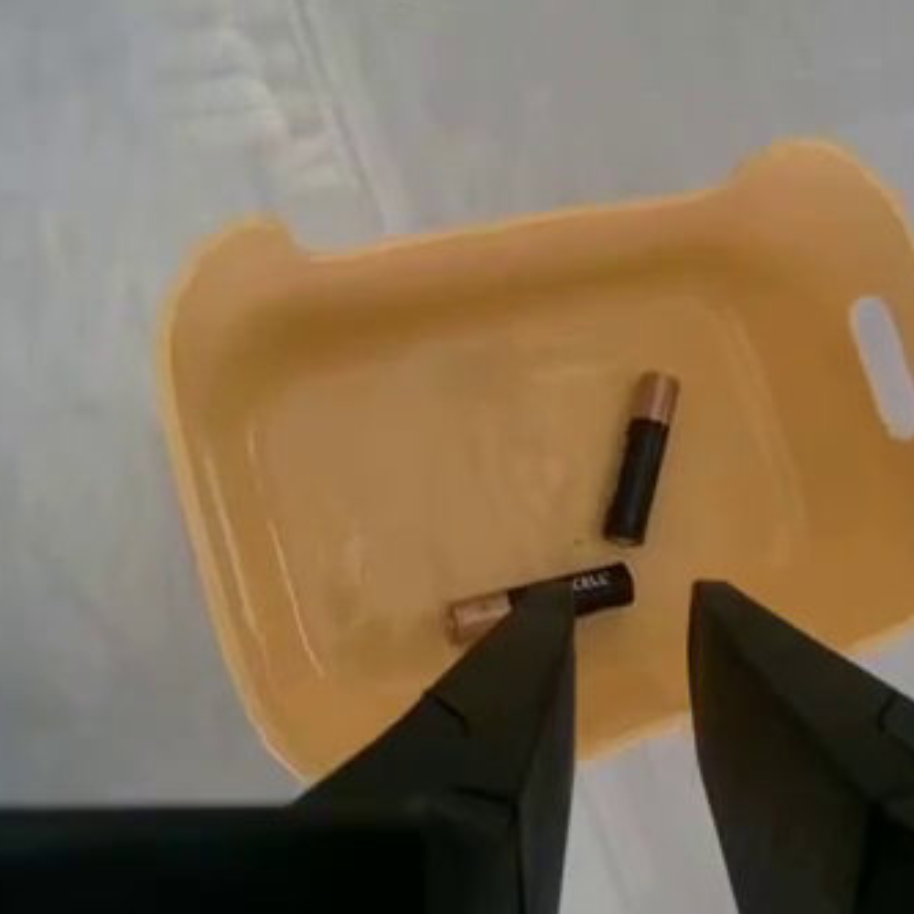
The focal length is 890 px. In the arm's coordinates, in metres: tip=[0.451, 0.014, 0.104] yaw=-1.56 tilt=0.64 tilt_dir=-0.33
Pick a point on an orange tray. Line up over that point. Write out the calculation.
Orange tray: pixel (281, 349)
Where the gripper would land: (485, 667)
Gap right in the picture ≈ -0.048 m
Gap up in the picture ≈ 0.065 m
Picture right, in the arm's axes = (cos(yaw), sin(yaw)) = (cos(-1.56), sin(-1.56)) = (0.011, -1.000)
Picture up, in the arm's axes = (-sin(yaw), cos(yaw)) = (1.000, 0.011)
Move = gap right · picture right + gap up · picture up = -0.048 · (0.011, -1.000) + 0.065 · (1.000, 0.011) = (0.064, 0.049) m
Goal = tip + move = (0.451, 0.014) + (0.064, 0.049) = (0.515, 0.063) m
Length of the move = √(0.064² + 0.049²) = 0.081 m
Lined up to begin with (within 0.02 m)? 0.081 ≥ 0.02, so no
